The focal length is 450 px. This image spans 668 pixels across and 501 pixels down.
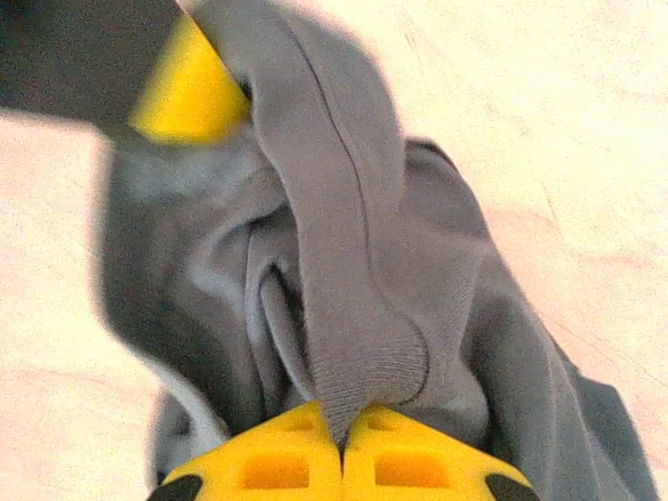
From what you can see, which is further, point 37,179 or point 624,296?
point 37,179

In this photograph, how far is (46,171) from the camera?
0.42 metres

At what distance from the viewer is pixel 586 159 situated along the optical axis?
1.034 ft

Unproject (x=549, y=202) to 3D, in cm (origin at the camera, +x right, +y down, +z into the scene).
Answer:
(15.0, -3.3, 30.9)

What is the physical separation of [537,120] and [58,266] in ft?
1.32

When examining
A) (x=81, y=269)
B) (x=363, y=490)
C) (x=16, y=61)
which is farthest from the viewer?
(x=81, y=269)

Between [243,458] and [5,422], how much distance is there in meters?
0.36

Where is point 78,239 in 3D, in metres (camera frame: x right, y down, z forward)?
(-0.219, -0.010, 0.382)

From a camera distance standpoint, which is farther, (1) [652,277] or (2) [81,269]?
(2) [81,269]

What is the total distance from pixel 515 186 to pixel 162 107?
10.26 inches

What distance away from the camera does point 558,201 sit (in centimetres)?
30.8

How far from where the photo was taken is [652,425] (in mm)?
248

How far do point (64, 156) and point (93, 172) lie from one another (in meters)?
0.04

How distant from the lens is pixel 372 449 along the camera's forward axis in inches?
2.77

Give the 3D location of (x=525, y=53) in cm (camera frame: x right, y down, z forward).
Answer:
(15.4, -15.8, 36.0)

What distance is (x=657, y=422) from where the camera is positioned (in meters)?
0.25

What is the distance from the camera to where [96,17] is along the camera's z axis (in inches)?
4.54

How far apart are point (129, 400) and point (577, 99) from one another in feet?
1.30

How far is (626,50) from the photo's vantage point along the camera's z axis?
0.34 m

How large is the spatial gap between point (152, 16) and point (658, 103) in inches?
13.69

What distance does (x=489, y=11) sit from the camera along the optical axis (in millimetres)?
383

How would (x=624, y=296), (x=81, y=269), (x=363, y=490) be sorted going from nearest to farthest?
(x=363, y=490), (x=624, y=296), (x=81, y=269)

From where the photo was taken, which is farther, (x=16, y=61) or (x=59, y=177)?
(x=59, y=177)
